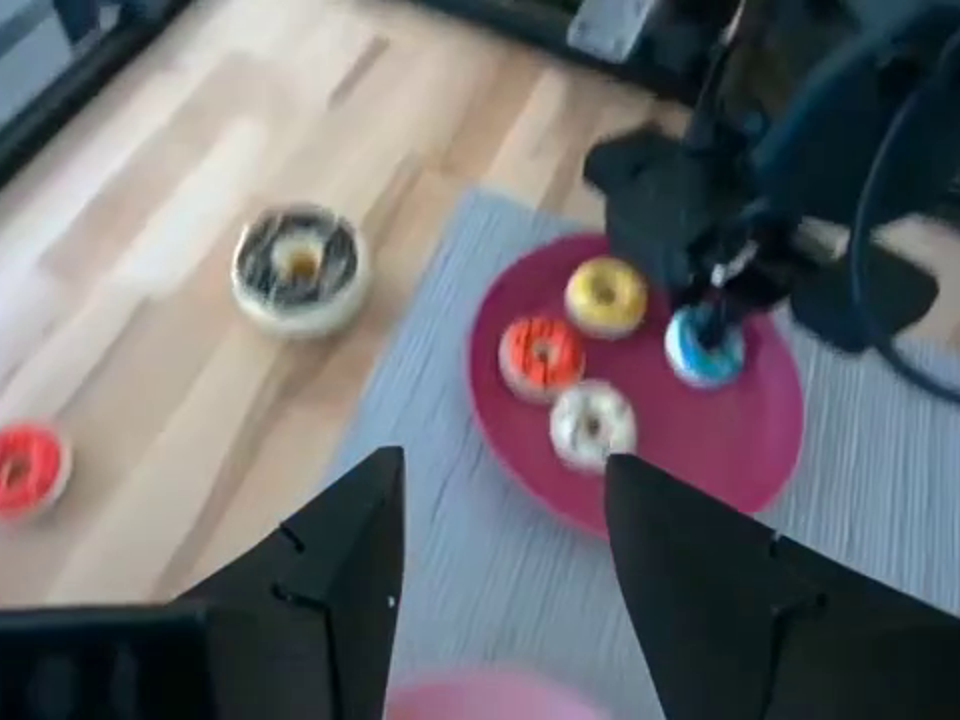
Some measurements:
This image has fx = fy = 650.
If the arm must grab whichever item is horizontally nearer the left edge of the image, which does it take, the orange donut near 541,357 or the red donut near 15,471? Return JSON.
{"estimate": "the red donut"}
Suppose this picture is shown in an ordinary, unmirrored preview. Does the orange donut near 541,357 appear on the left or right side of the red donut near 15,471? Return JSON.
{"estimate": "right"}
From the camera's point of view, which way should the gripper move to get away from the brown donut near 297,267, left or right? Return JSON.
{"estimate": "right"}
